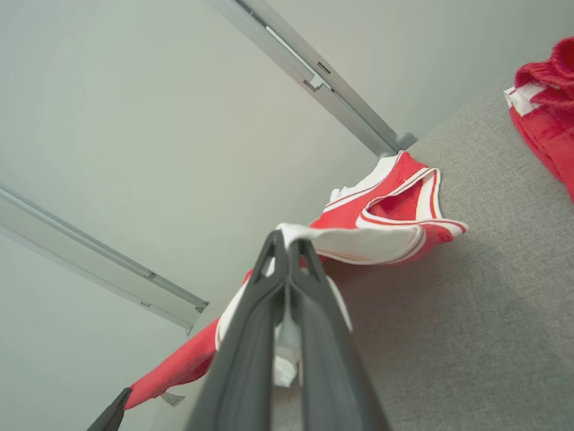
| nearer item, the spot at (188, 300) vs the spot at (84, 330) | the spot at (84, 330) |
| measured depth of the spot at (51, 158) | 842mm |
| estimated depth of the spot at (427, 27) | 557mm |
| depth of the spot at (571, 366) | 145mm |
| the spot at (290, 25) or the spot at (107, 268) farther away | the spot at (107, 268) |
